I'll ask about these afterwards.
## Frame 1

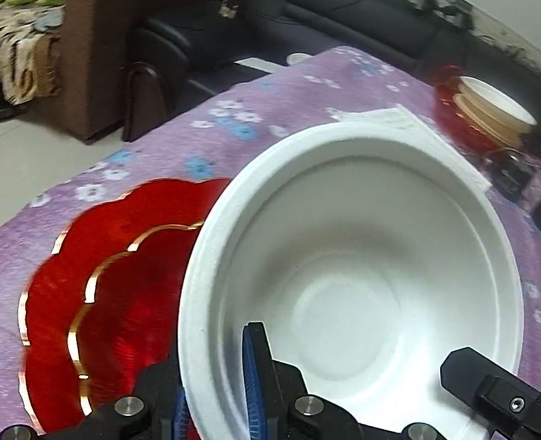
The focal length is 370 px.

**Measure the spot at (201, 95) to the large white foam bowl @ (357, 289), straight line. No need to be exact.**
46 inches

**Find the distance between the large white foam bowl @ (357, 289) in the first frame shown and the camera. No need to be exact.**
6 inches

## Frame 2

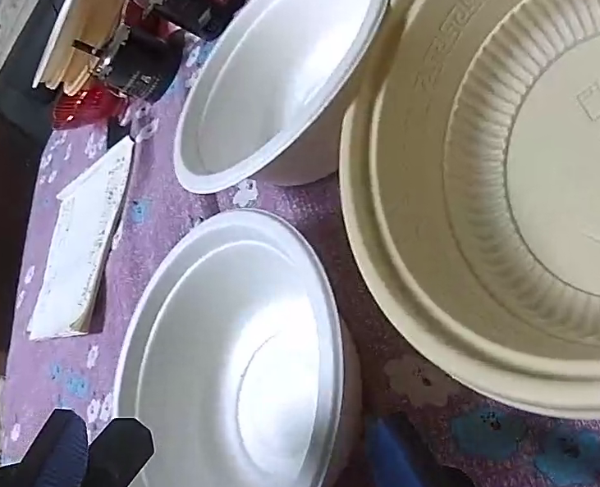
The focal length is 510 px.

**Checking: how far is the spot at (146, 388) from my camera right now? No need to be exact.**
8 inches

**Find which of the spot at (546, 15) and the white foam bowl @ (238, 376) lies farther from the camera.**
The white foam bowl @ (238, 376)

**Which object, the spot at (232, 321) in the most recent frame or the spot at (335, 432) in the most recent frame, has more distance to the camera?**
The spot at (232, 321) in the most recent frame

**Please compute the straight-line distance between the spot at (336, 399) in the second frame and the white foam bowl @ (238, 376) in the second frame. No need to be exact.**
4 inches

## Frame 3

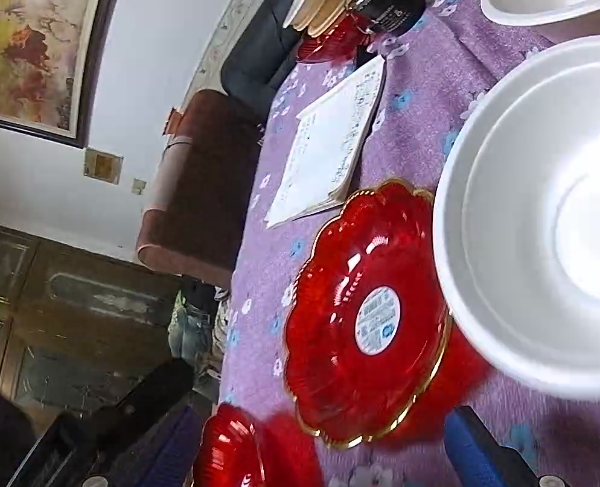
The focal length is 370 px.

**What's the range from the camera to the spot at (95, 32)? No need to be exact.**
59 inches

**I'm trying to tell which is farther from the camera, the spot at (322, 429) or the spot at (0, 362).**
The spot at (0, 362)

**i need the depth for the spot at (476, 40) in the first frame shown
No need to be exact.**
51 inches

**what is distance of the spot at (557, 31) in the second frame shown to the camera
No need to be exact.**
6 inches

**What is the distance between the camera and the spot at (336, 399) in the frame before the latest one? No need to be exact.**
5 inches

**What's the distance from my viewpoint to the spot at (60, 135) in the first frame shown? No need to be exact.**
54 inches

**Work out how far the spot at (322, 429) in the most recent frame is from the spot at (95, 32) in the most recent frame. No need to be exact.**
82 inches

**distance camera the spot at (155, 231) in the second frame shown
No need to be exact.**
13 inches

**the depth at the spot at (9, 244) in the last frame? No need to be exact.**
108 inches

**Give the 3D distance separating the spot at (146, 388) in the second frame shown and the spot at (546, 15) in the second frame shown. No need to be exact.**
8 inches

